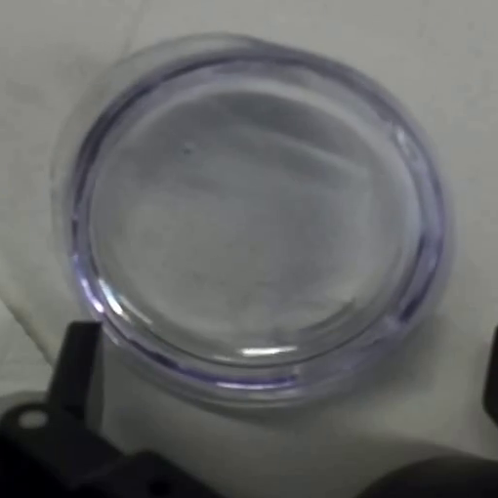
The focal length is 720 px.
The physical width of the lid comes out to 0.087 m.
